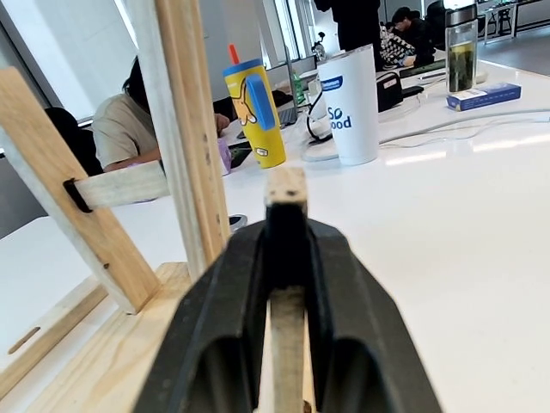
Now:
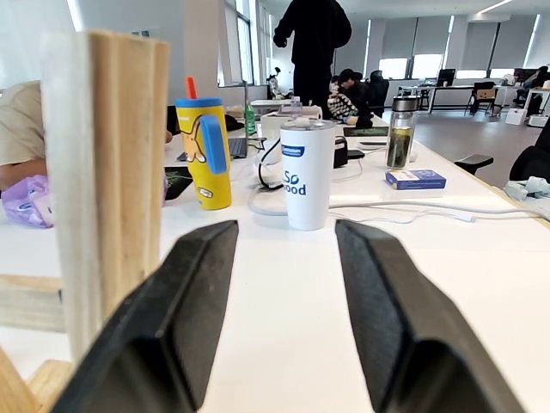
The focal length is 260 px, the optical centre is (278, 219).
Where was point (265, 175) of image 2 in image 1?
[314, 127]
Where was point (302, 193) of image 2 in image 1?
[348, 125]
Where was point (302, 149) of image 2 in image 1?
[340, 79]
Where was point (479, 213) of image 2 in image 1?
out of view
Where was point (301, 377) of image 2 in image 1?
hidden
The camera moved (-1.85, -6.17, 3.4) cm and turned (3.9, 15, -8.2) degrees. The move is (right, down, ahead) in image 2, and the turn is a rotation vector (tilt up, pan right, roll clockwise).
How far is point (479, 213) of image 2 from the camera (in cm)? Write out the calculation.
Same point in image 1: out of view, so can't triangulate
Estimated depth ≈ 41.9 cm
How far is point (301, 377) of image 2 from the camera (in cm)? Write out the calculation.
Same point in image 1: hidden, so can't triangulate
Estimated depth ≈ 20.2 cm
